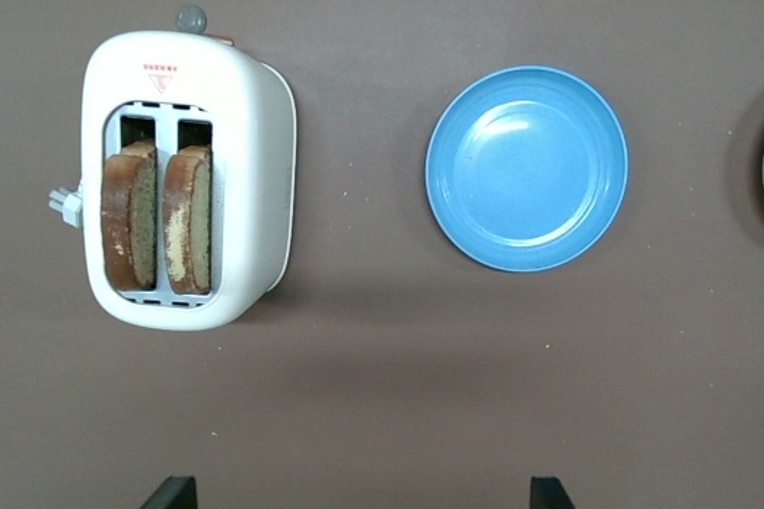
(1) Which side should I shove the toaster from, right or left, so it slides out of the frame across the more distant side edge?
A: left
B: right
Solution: A: left
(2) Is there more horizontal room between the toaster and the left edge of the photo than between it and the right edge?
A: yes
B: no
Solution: B: no
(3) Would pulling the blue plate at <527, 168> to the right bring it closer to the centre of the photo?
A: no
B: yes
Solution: A: no
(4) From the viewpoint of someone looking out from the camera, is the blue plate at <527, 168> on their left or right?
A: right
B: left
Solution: A: right
